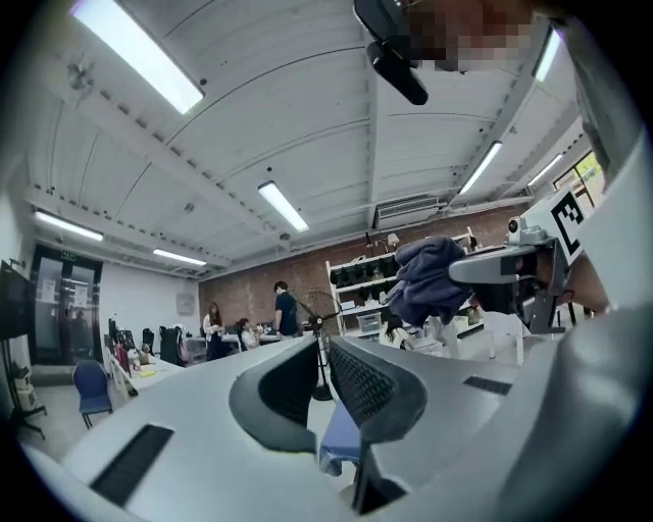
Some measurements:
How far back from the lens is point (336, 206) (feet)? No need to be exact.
9 feet.
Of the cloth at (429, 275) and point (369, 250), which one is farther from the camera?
Point (369, 250).
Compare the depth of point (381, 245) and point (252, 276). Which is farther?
Point (252, 276).
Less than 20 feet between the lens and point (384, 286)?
Yes.
